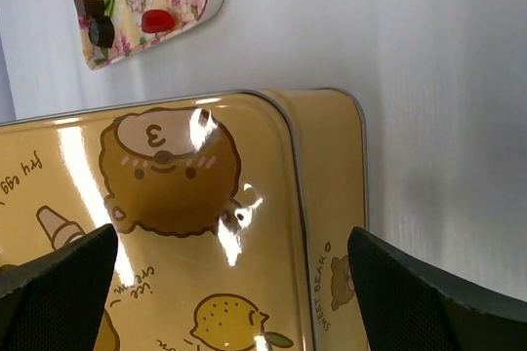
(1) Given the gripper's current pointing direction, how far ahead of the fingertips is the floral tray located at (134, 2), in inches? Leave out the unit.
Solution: 9.2
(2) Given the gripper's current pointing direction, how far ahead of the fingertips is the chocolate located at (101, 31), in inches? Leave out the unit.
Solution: 9.7
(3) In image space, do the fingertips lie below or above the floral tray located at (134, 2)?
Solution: below
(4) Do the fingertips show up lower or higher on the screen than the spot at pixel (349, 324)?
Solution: higher
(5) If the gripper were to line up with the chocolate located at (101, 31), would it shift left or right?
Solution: left
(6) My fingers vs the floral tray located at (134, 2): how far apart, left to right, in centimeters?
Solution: 8.3 to the left
